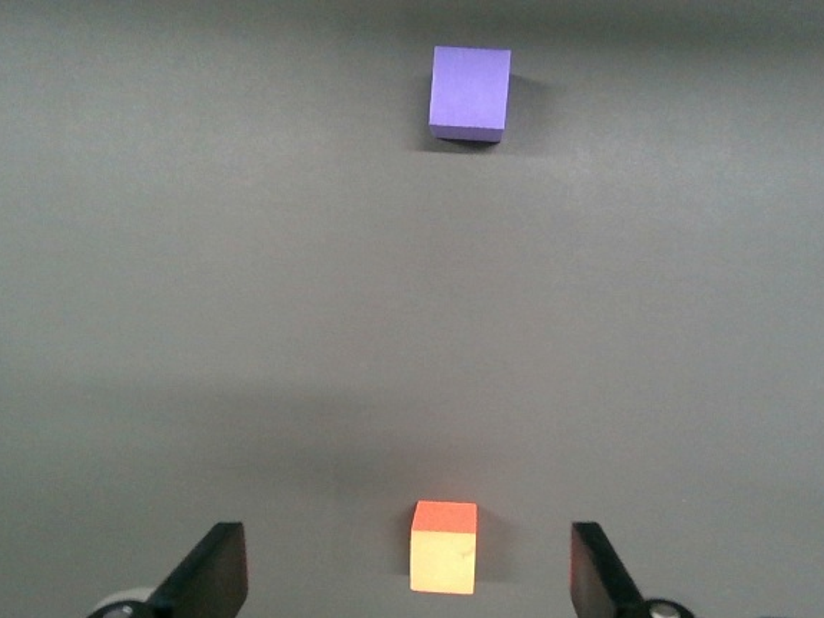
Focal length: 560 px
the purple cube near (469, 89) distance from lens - 44.6cm
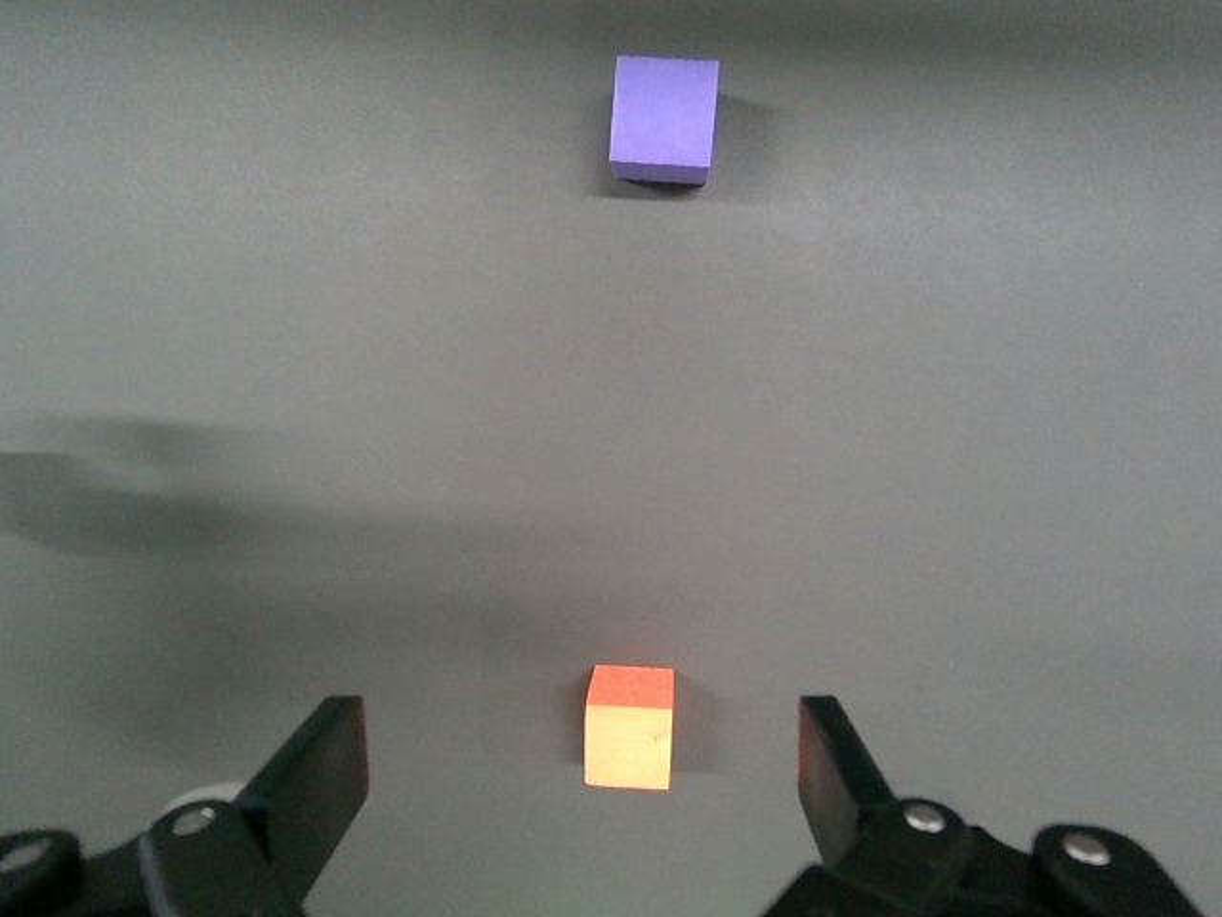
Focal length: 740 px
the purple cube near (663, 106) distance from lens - 44.1cm
